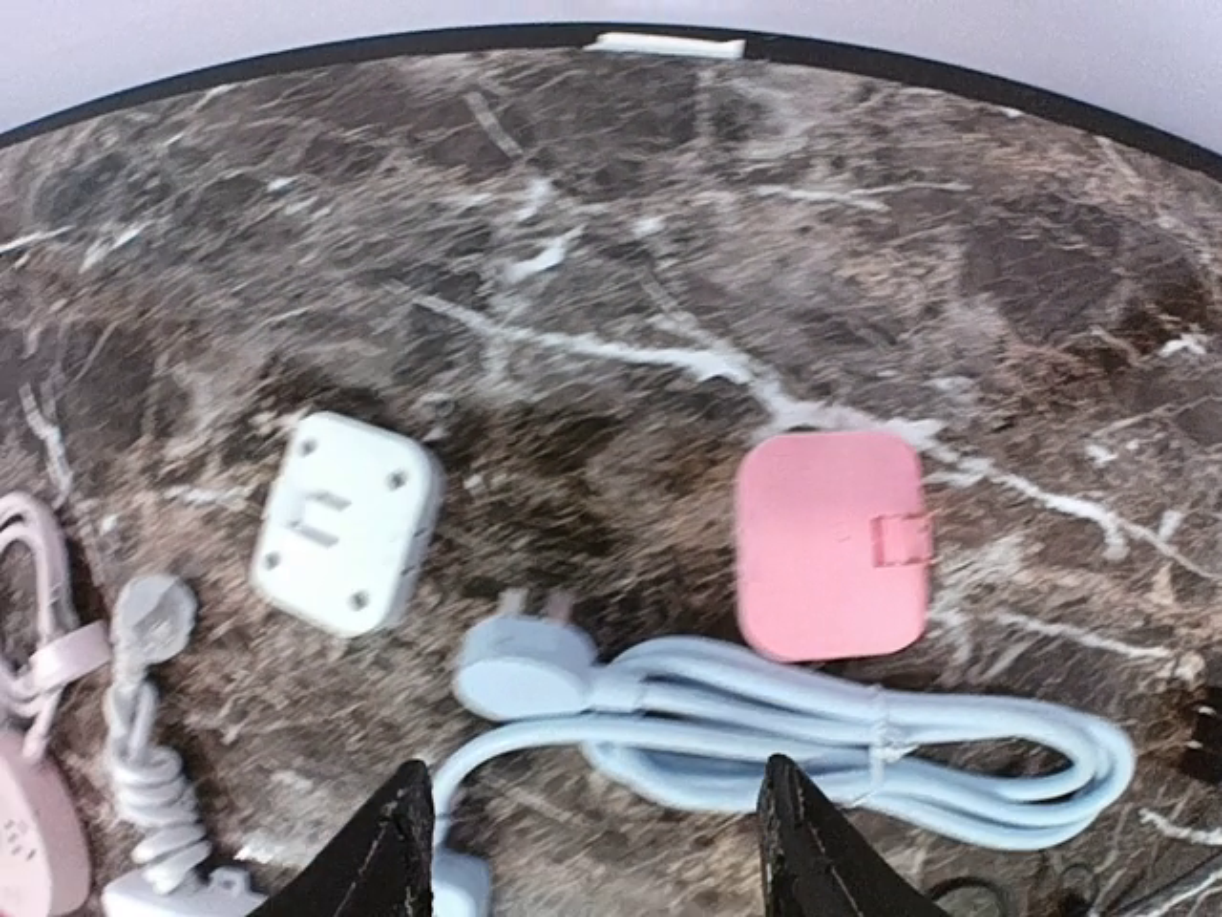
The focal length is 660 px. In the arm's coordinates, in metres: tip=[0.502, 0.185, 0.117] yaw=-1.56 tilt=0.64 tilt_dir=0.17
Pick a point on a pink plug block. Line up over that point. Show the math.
Pink plug block: at (833, 524)
Spot straight below the gripper: (631, 704)
Gap right in the image ≈ 0.057 m
Gap up in the image ≈ 0.047 m
Image right, in the arm's axes = (cos(yaw), sin(yaw)) = (cos(-1.56), sin(-1.56)) = (0.011, -1.000)
Image up, in the arm's axes = (-sin(yaw), cos(yaw)) = (1.000, 0.011)
Move = gap right × image right + gap up × image up = 0.057 × (0.011, -1.000) + 0.047 × (1.000, 0.011) = (0.048, -0.056) m
New position = tip + move = (0.502, 0.185) + (0.048, -0.056) = (0.550, 0.129) m
Distance to move = √(0.048² + (-0.056)²) = 0.074 m
Lined up to begin with (within 0.02 m)? 0.074 ≥ 0.02, so no
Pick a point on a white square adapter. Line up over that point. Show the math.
White square adapter: at (350, 514)
Spot straight below the gripper: (631, 704)
Gap right in the image ≈ -0.088 m
Gap up in the image ≈ 0.053 m
Image right, in the arm's axes = (cos(yaw), sin(yaw)) = (cos(-1.56), sin(-1.56)) = (0.011, -1.000)
Image up, in the arm's axes = (-sin(yaw), cos(yaw)) = (1.000, 0.011)
Move = gap right × image right + gap up × image up = -0.088 × (0.011, -1.000) + 0.053 × (1.000, 0.011) = (0.052, 0.089) m
New position = tip + move = (0.502, 0.185) + (0.052, 0.089) = (0.554, 0.274) m
Distance to move = √(0.052² + 0.089²) = 0.103 m
Lined up to begin with (within 0.02 m)? 0.103 ≥ 0.02, so no
